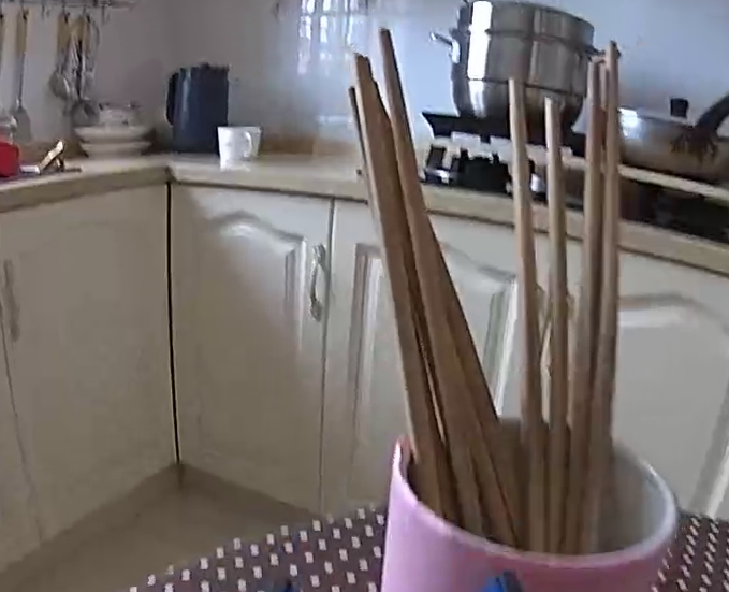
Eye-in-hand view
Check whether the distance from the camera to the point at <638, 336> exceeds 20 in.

yep

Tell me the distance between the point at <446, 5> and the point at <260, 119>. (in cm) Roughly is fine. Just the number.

64

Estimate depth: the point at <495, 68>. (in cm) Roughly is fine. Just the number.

119

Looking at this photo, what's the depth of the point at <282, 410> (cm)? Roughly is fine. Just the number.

133

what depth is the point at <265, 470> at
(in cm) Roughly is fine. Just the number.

139

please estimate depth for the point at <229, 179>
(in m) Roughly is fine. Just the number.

1.27

